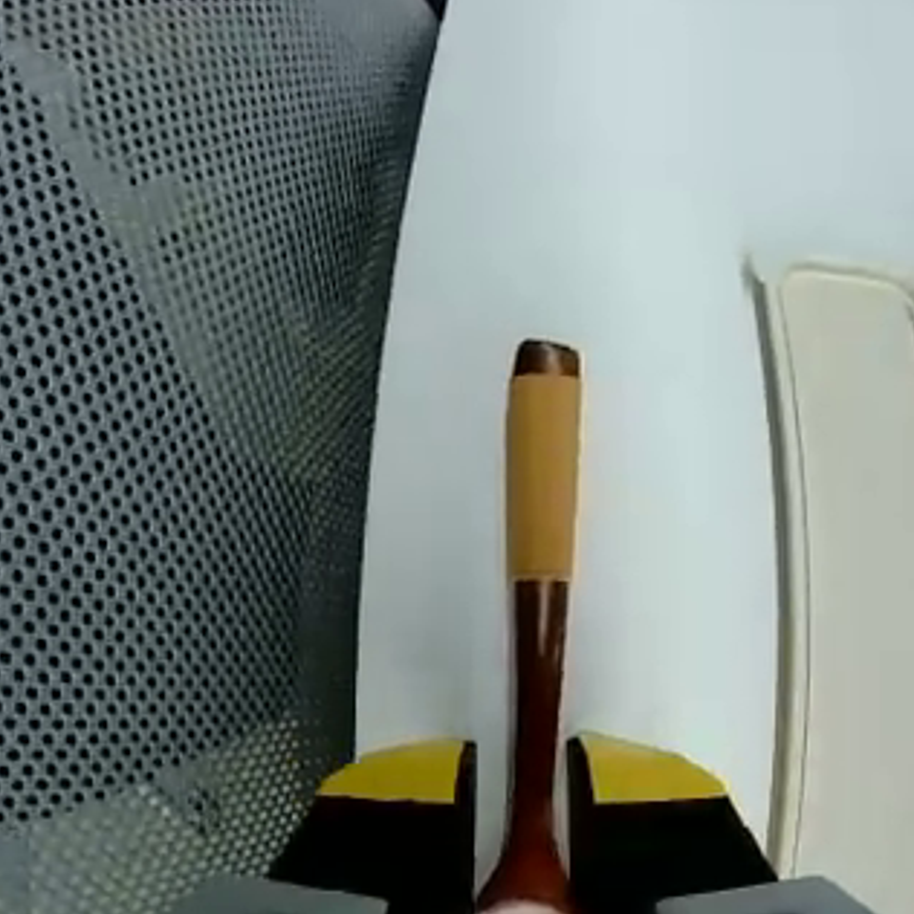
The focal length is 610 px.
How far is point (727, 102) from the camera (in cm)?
17.2
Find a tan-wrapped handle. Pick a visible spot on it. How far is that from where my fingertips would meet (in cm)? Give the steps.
Where the fingertips would meet: at (558, 720), depth ~ 12.8 cm
Tan-wrapped handle: at (545, 383), depth ~ 13.7 cm
Ahead = object depth - fingertip depth = 13.7 - 12.8 = 0.9 cm
Right of the fingertips ~ -0.3 cm
Down from the fingertips ~ -7.5 cm
Distance = sqrt(ahead**2 + right**2 + down**2) = sqrt(0.9**2 + (-0.3)**2 + (-7.5)**2) = 7.6 cm
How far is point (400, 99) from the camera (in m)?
0.184
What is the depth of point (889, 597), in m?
0.128
